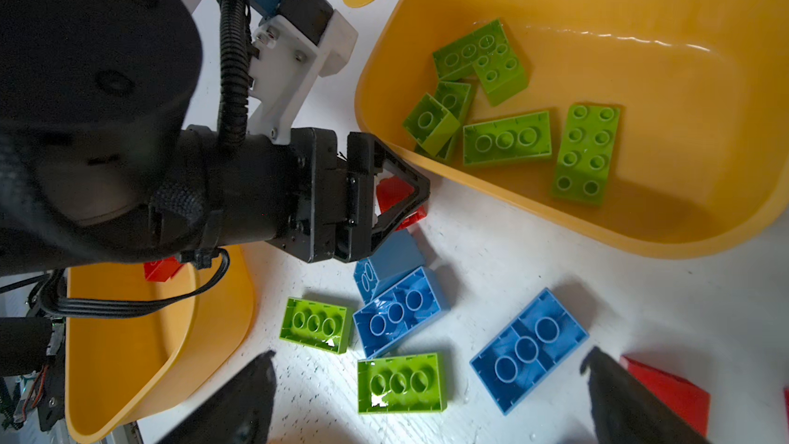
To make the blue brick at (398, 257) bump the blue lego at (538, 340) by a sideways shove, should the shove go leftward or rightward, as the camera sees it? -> rightward
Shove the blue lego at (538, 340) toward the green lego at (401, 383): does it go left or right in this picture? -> left
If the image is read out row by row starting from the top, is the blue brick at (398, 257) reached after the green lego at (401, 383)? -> no
